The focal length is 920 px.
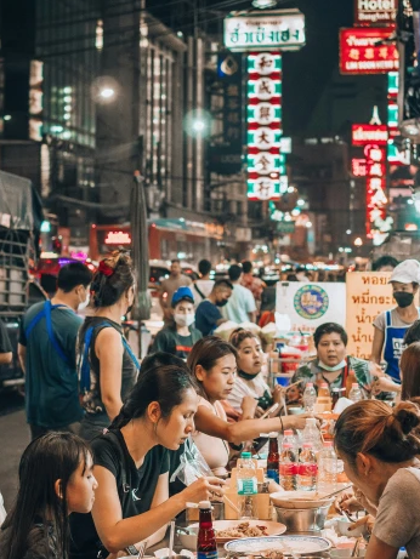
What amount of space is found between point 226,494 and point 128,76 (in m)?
59.3

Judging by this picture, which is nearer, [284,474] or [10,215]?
[284,474]

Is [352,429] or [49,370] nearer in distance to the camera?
[352,429]

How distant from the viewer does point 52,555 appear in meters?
3.64

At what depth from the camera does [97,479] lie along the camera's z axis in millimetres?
4235

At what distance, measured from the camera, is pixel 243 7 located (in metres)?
35.2

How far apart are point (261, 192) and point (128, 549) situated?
32859mm

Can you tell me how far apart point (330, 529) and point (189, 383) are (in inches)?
41.8

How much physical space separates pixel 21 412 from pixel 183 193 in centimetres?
5805

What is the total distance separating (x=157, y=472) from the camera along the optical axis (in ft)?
15.5

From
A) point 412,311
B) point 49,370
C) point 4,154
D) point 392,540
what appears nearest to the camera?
point 392,540

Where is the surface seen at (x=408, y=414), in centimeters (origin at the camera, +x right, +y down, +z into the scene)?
(78, 53, 363)

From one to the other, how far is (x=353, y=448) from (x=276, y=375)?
6991mm

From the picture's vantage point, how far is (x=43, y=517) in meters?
3.69

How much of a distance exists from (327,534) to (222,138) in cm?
6687

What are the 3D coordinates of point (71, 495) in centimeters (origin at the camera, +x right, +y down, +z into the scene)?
(-56, 87, 380)

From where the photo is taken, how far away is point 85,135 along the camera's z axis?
52.0 meters

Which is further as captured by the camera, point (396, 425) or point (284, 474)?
point (284, 474)

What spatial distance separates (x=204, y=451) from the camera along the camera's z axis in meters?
6.32

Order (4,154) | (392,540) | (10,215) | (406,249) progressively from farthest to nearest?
(4,154) → (406,249) → (10,215) → (392,540)

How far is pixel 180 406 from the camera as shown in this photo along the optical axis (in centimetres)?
441

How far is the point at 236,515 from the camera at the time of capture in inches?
196

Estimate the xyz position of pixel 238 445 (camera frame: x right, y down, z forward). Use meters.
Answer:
(0.24, 1.39, 7.80)
